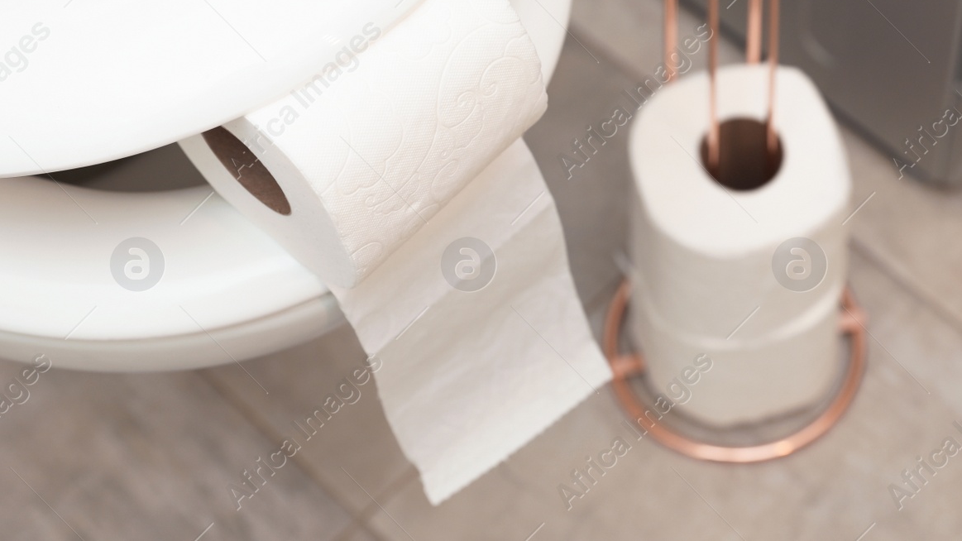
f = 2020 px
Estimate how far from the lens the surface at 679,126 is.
43.8 inches
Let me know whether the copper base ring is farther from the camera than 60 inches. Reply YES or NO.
NO
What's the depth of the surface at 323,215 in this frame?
34.8 inches
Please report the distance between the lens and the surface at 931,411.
48.3 inches
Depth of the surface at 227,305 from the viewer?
36.6 inches
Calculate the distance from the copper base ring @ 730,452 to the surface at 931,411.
5.0 inches
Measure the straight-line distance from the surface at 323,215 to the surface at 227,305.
3.2 inches
